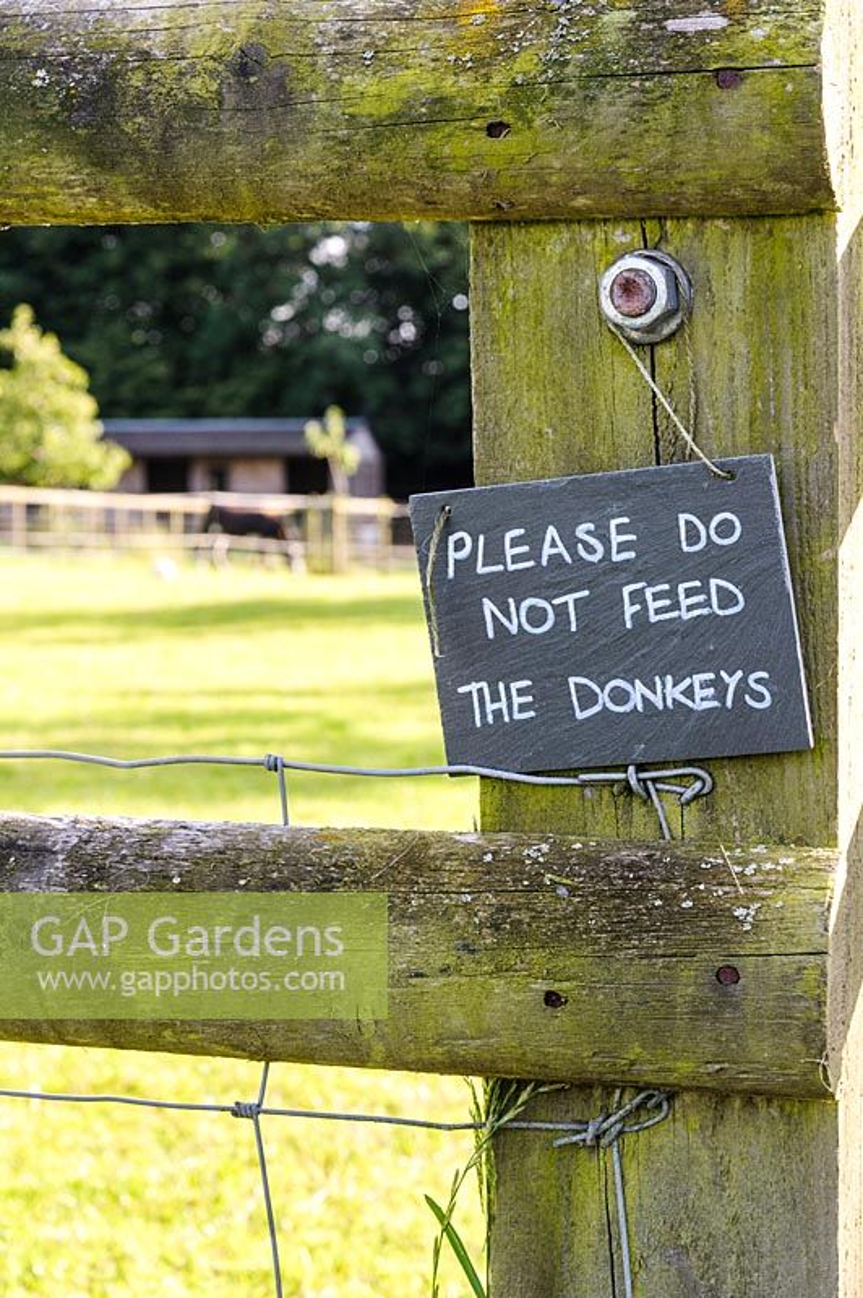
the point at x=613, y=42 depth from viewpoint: 127 cm.
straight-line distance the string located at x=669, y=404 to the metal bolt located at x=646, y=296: 6 cm.
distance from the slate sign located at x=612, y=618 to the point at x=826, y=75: 29 cm.
